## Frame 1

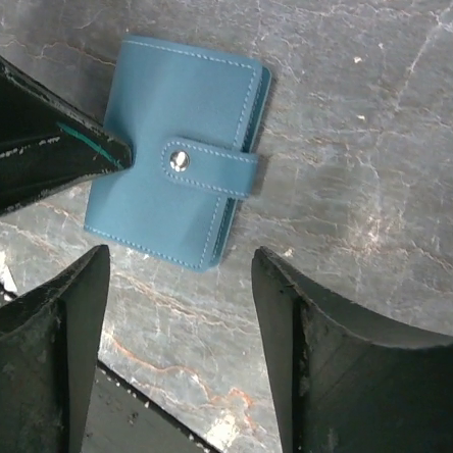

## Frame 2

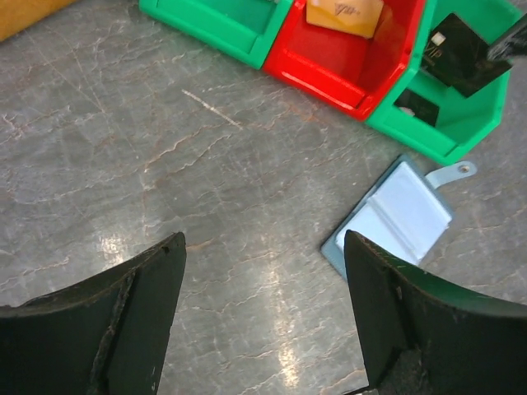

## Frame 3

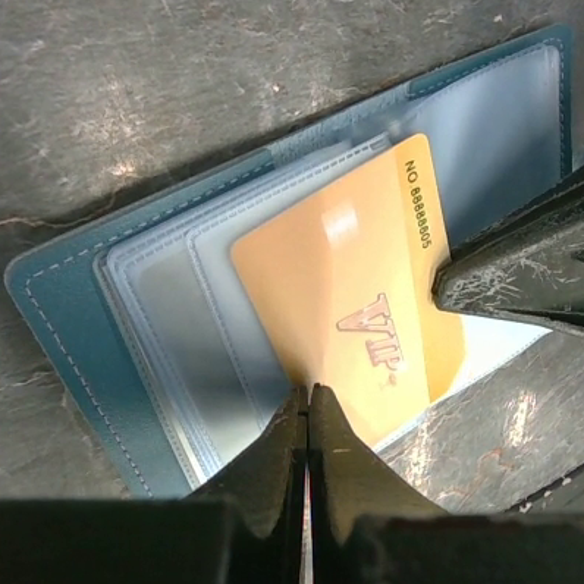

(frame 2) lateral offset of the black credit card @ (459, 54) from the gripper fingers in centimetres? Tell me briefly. 20.4 cm right, roughly.
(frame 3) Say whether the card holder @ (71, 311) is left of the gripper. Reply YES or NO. YES.
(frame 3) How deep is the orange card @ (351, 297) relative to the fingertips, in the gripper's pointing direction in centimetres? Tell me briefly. 2.1 cm or so.
